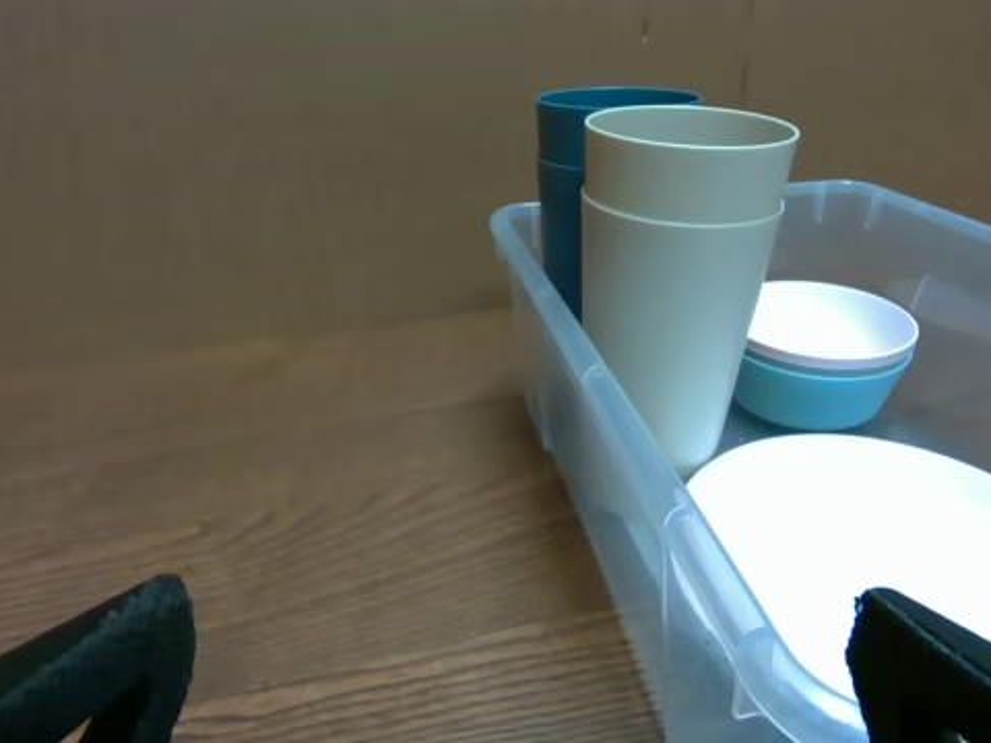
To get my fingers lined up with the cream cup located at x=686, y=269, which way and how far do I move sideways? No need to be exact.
right by 3 in
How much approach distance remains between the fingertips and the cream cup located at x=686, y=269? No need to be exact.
8 in
